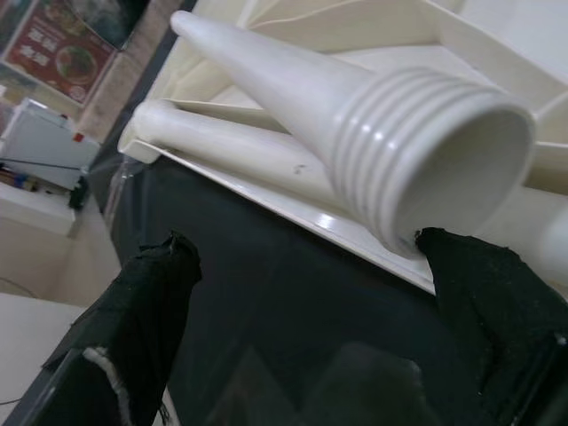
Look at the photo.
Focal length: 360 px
What depth does the camera see the point at column 334, row 344 at, in inches? Just the number.
Answer: 6.4
Can you tell how far the point at column 388, row 38 is from the camera, in inches? Just the number.
Answer: 7.9
The point at column 102, row 315 and the point at column 318, row 57: distance, in inches? Just the number.
Answer: 4.1
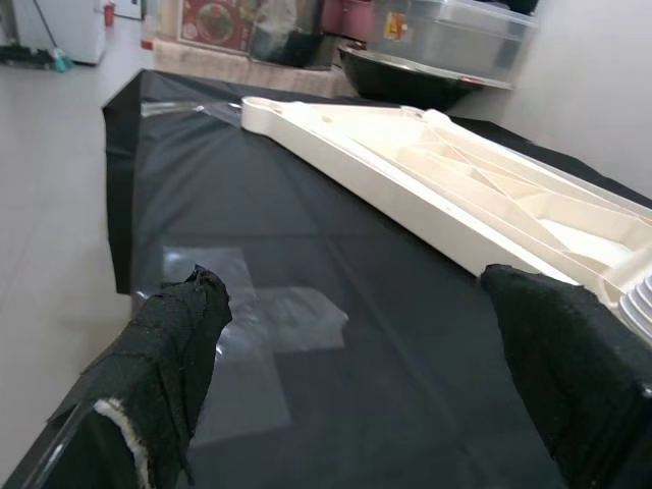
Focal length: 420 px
What depth does the camera see the point at column 623, row 361 at, in inches? Just the number.
Answer: 2.4
Can you tell how far the point at column 203, row 48 is from the camera, in inches? Just the number.
Answer: 44.8
The point at column 623, row 361 and the point at column 325, row 146: distance, in inches? Just the number.
Answer: 18.3
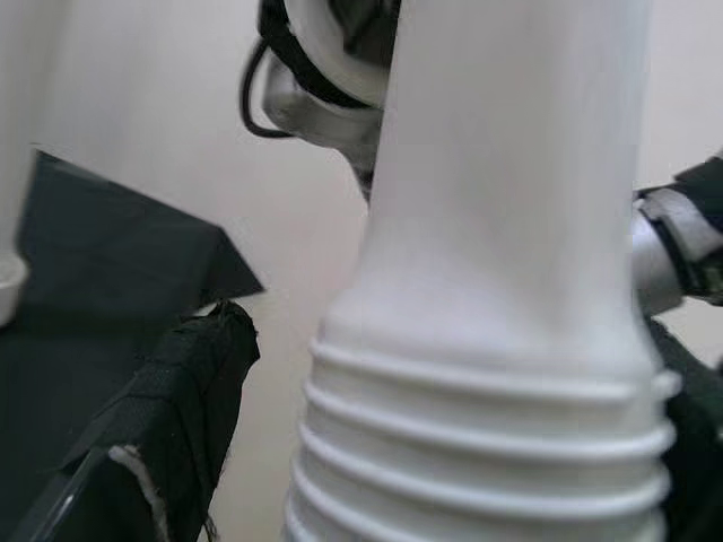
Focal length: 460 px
What depth does the camera see the point at column 694, row 379 at, in inches? Just the number.
Answer: 2.6
Can you tell how far the point at column 257, row 274 is from the camera, in inches? Just the number.
Answer: 26.0
The point at column 127, row 421 and the point at column 257, row 274: distance, in inches? Just the number.
Answer: 24.1
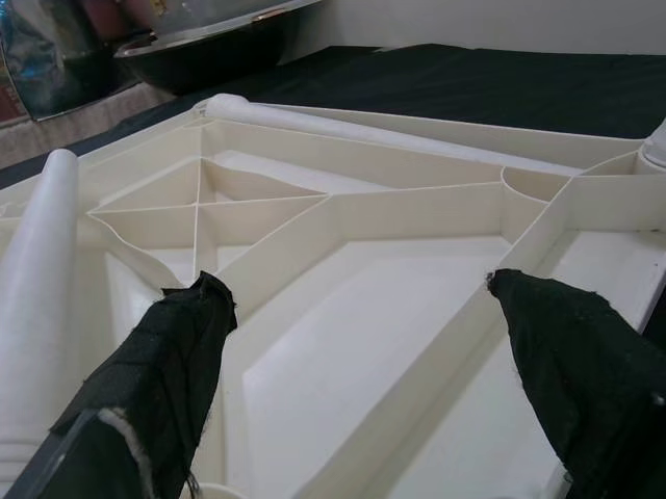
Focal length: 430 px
What depth does the camera see the point at column 456, row 406 at, in inches? Just the number.
Answer: 5.7
Can you tell how far the point at column 277, row 363 is from the camera, in inches? Just the number.
Answer: 7.3
The point at column 16, row 106 and the point at column 456, row 406: distance, in inches? Just the number.
Answer: 42.2
